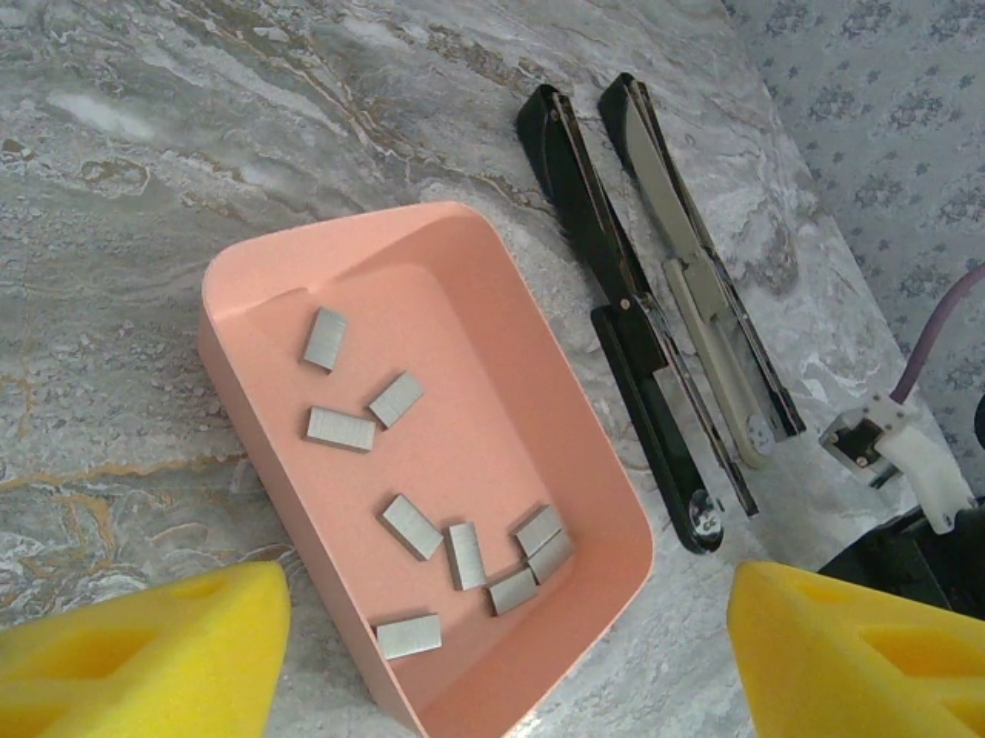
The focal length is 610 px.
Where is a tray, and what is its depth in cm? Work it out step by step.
Position in the image: (307, 254)
Endpoints: (314, 225), (551, 687)
Size in pixels = √((551 − 314)² + (687 − 225)²) = 519 px
Physical size ≈ 18.2 cm
Depth = focal length × physical size / size in pixels = 610 × 18.2 / 519 = 21.4 cm
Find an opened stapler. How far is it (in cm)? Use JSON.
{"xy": [616, 292], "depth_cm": 34.3}
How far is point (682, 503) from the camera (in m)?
0.34
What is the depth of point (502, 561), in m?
0.26
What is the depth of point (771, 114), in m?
0.65
